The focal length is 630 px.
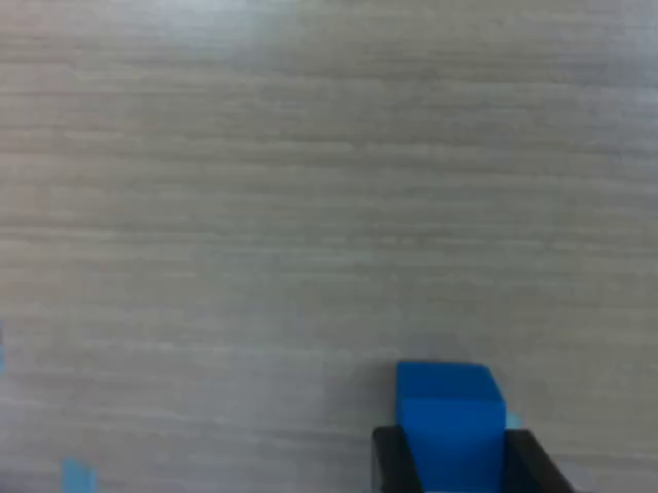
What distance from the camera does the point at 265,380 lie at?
0.187m

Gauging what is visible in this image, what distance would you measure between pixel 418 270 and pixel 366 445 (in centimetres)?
5.6

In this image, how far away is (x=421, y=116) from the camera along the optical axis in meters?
0.169

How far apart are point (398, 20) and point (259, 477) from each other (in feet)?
0.455

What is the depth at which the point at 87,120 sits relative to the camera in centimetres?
17.4

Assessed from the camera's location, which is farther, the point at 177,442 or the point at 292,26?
the point at 177,442

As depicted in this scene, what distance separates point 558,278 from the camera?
0.579ft

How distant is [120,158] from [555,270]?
0.410ft

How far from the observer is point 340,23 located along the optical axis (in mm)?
166

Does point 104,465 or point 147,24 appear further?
point 104,465

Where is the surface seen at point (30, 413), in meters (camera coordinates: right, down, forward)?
(-0.090, 0.050, 0.193)

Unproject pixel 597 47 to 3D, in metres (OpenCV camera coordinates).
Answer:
(0.070, -0.052, 0.164)

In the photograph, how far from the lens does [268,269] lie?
0.180 meters

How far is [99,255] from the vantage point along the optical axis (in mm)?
182

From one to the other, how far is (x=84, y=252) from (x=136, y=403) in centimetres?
4.8

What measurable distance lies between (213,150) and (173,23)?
34 millimetres

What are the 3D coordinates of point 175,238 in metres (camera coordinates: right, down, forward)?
(-0.044, -0.003, 0.180)

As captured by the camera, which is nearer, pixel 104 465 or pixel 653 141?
pixel 653 141

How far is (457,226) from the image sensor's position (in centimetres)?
17.5

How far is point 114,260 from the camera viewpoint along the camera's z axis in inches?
7.16

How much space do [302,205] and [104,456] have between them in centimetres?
9.9
